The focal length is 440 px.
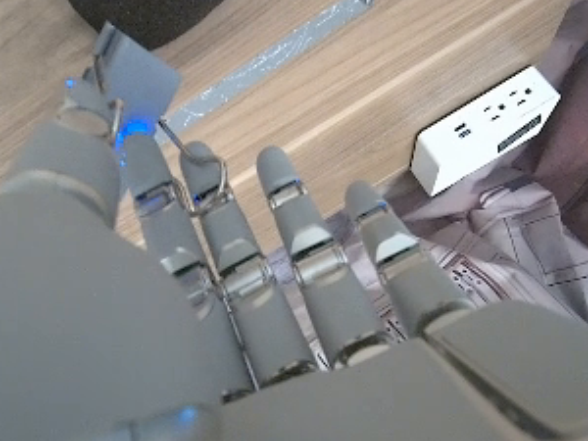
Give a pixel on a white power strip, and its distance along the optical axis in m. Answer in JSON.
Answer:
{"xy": [487, 124], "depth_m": 0.489}

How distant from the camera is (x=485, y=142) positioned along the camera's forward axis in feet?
1.62

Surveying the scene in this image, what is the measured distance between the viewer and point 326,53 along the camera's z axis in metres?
0.33

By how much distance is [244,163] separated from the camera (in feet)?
1.25

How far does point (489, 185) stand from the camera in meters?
0.54

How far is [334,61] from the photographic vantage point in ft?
1.13

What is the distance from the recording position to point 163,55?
0.26m

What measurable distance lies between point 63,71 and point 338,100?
0.710ft

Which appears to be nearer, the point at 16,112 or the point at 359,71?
the point at 16,112

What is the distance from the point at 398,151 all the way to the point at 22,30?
1.269ft

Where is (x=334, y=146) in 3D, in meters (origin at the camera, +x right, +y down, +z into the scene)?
(0.035, -0.063, 0.433)

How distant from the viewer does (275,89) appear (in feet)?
1.09

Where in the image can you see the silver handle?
(118, 67)

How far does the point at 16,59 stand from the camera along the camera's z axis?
218 millimetres

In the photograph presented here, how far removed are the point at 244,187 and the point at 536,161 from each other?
378mm

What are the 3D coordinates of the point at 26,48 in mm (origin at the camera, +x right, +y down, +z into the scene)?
(-133, -78, 217)

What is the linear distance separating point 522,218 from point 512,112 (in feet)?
0.35
